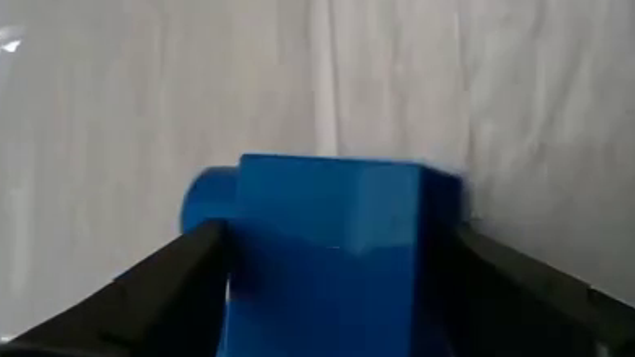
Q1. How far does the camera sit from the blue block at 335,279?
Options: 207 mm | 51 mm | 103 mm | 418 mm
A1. 103 mm

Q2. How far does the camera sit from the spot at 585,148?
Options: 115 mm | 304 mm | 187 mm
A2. 115 mm

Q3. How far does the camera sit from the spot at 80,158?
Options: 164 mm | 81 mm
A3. 164 mm

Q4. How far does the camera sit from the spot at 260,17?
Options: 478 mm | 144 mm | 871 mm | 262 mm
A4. 144 mm

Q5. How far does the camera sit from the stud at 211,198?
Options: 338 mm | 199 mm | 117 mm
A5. 117 mm

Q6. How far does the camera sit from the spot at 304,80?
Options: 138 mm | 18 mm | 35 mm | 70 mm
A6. 138 mm

